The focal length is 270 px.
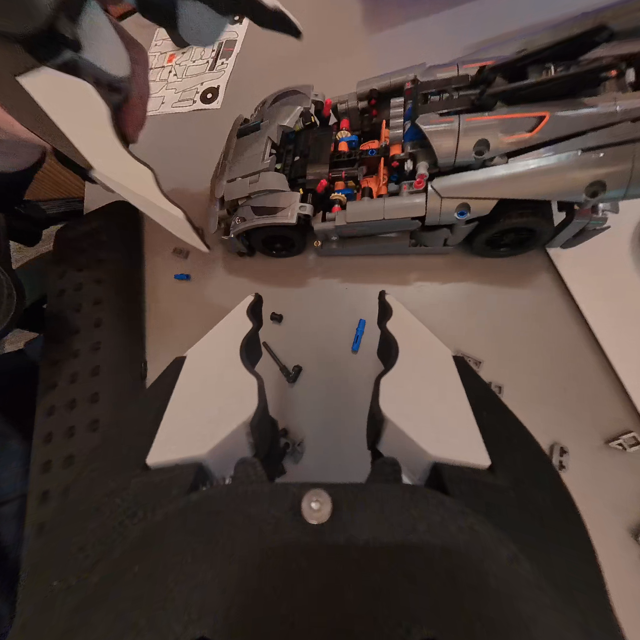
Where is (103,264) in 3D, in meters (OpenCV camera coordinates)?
(-0.204, -0.053, 0.253)

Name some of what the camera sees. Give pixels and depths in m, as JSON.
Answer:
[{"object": "blue pin", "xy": [358, 335], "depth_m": 0.196}, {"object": "small black bush", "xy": [276, 316], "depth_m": 0.213}, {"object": "car", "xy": [398, 180], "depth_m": 0.176}, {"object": "black rod", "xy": [281, 361], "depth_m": 0.210}]

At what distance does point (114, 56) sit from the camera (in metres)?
0.150

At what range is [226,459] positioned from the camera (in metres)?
0.065

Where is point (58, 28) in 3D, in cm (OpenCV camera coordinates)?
(-11.9, -13.3, 12.3)

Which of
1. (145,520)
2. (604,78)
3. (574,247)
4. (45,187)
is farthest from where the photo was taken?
(45,187)

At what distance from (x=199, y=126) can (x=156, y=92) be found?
103 millimetres

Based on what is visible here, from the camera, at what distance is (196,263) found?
10.01 inches

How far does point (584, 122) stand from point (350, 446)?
22.1 cm

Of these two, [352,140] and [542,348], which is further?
[352,140]

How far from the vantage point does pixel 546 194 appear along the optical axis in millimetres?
141

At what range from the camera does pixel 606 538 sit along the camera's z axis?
5.56 inches

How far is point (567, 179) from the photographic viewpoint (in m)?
0.137

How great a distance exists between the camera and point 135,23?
0.393 meters

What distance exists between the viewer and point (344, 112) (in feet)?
0.683

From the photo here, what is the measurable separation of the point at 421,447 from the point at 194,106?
0.410 m

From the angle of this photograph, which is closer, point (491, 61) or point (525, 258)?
point (491, 61)

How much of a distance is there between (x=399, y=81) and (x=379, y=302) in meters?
0.171
